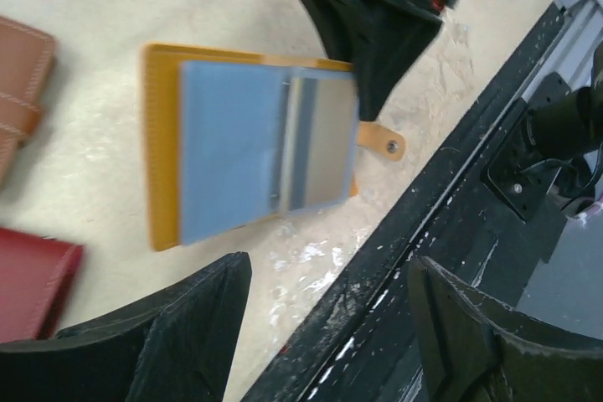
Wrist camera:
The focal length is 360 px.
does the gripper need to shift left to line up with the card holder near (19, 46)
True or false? True
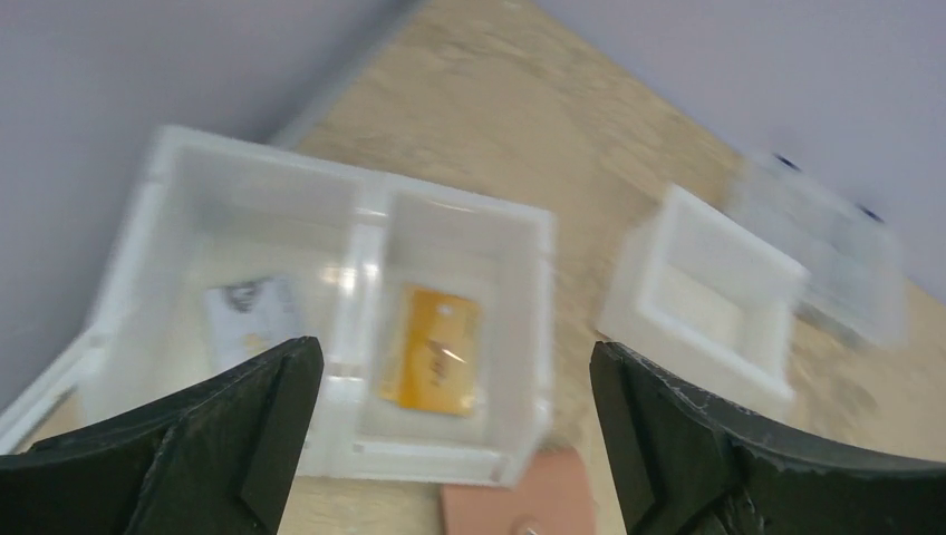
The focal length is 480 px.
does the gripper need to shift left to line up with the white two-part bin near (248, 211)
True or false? True
